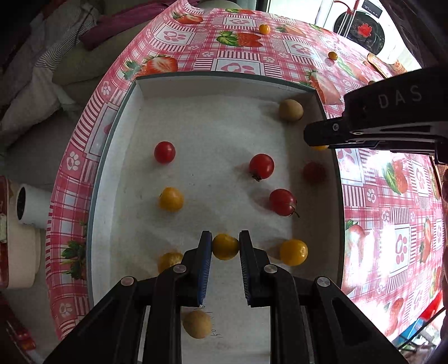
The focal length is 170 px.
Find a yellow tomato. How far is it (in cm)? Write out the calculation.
Position in the image: (224, 247)
Edges: (225, 233), (225, 260)
Span in the image = 260 - 233 = 27 px
Actual span ~ 1.9 cm
Depth = focal length * actual span / span in the image = 170 * 1.9 / 27 = 12.0 cm
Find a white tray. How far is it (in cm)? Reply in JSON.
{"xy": [134, 92], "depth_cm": 15.3}
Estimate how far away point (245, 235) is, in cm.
11.1
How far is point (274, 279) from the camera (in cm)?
6.7
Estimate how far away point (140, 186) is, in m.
0.151
